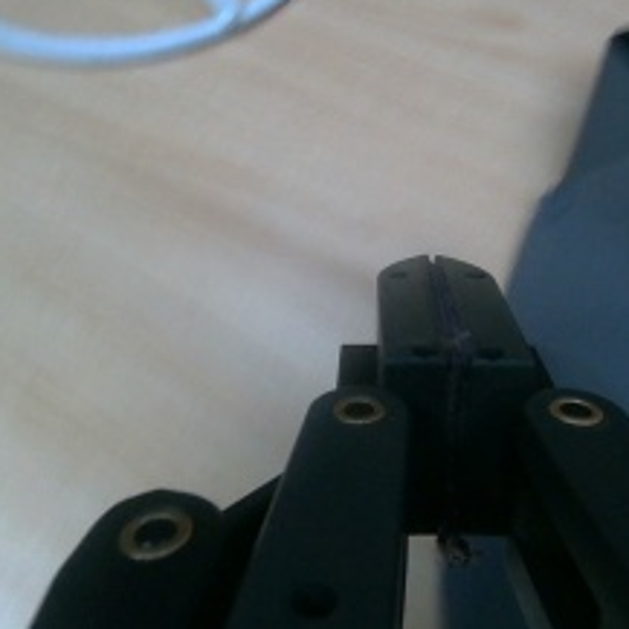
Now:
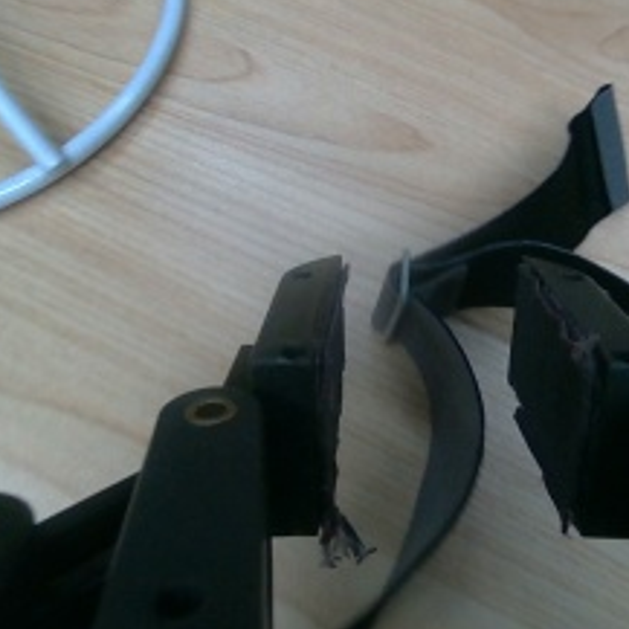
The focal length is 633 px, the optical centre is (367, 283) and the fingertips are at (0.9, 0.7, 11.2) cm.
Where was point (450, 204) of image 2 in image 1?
[544, 67]
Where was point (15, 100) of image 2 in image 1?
out of view
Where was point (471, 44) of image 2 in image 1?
out of view
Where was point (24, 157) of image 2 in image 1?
[209, 9]
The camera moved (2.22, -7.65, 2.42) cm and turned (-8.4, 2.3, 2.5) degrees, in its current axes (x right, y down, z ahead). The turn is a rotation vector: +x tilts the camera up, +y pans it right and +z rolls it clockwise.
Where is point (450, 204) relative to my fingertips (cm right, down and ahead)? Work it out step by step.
Same point in image 1: (544, 67)
Lens distortion: small
With the camera's turn undone = (544, 67) rotated by (8.4, -2.3, -2.5) degrees = (515, -48)
Parallax in y = -48 - 204 = -252 px
Pixels from centre = -48 - 283 = -331 px
Depth = (focal length × move down - pixels from centre × move ahead) / parallax = (633 × (-7.65) - (-331) × 2.42) / (-252) = (-4842.45 - (-801.02)) / (-252) = -4041.43 / (-252) = 16.0 cm
Right of the camera = (x - centre x) × depth / focal length = (450 - 367) × 16.0 / 633 = 2.1 cm
Down from the camera = (y - centre y) × depth / focal length = (204 - 283) × 16.0 / 633 = -2.0 cm
From the fingertips = (right, down, depth) - fingertips = (2.1, -2.0, 16.0) - (0.9, 0.7, 11.2) = (1.2, -2.7, 4.8) cm
Between the fingers? no
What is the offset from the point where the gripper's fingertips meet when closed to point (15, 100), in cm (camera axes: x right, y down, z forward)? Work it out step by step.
Same point in image 1: out of view, so can't triangulate
Depth by eye ≈ 14.5 cm
Right of the camera = (x - centre x) × depth / focal length = (15 - 367) × 14.5 / 633 = -8.1 cm
Down from the camera = (y - centre y) × depth / focal length = (100 - 283) × 14.5 / 633 = -4.2 cm
From the fingertips = (right, down, depth) - fingertips = (-8.1, -4.2, 14.5) - (0.9, 0.7, 11.2) = (-9.0, -4.9, 3.3) cm
Between the fingers? no
